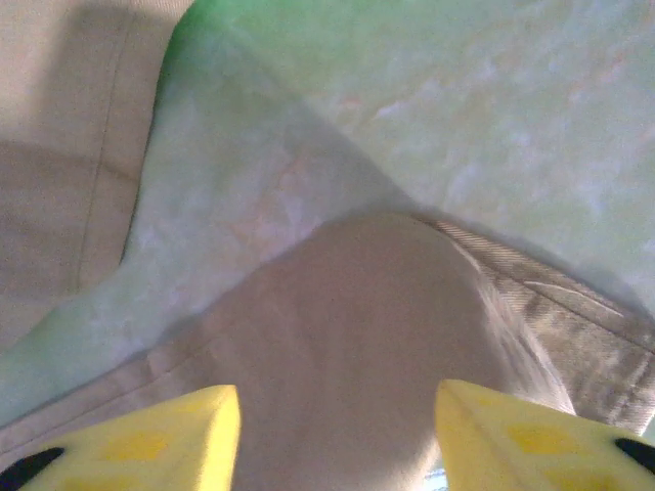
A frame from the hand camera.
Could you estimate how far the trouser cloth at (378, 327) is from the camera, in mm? Its depth is about 213 millimeters.
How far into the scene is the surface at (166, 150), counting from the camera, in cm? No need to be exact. Its depth is about 24 centimeters.
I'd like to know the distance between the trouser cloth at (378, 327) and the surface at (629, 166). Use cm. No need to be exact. About 15 centimeters, straight-line.
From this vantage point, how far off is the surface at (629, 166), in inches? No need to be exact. 7 inches from the camera.
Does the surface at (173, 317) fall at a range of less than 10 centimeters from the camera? No
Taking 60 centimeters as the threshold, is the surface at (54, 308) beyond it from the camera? No
